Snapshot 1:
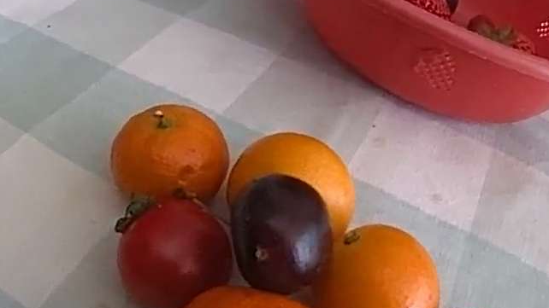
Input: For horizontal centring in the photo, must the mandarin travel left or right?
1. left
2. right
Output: 2
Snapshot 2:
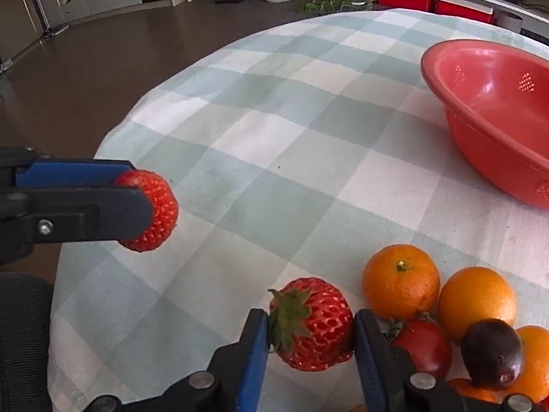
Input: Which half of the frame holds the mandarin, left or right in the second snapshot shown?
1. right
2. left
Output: 1
